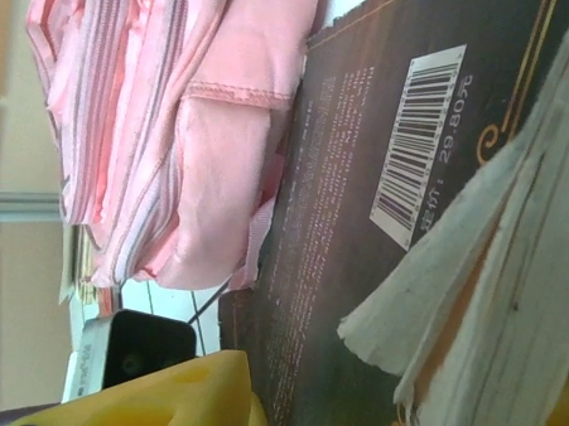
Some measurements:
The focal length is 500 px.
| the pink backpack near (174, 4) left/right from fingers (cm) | 7.9 left |
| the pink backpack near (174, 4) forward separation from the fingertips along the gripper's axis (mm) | 179 |
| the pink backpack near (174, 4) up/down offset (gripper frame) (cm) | 4.6 up |
